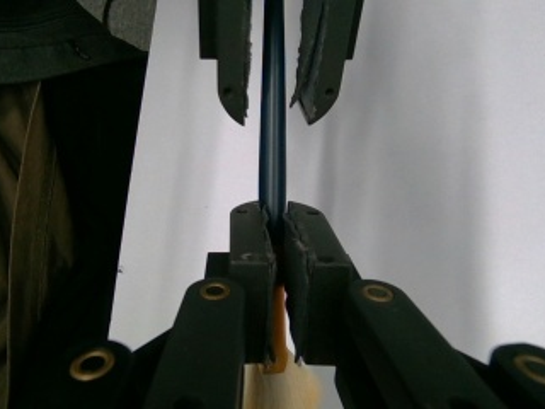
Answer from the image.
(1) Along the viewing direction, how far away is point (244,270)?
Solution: 7.4 cm
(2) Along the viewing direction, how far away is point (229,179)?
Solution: 20.9 cm
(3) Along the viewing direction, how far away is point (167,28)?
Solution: 22.3 cm
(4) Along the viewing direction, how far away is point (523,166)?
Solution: 22.6 cm
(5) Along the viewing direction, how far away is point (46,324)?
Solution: 26.9 cm
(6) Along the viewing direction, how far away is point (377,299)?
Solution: 6.8 cm
